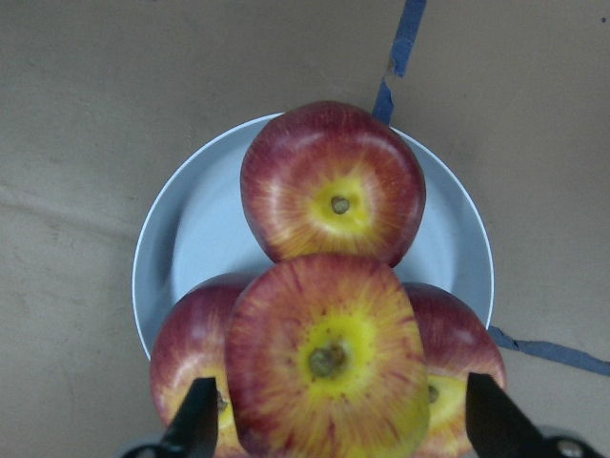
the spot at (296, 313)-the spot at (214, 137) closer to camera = The spot at (296, 313)
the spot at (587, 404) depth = 10.0 in
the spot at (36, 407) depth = 10.0 in
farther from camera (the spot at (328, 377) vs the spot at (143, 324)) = The spot at (143, 324)
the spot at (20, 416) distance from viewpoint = 10.1 in
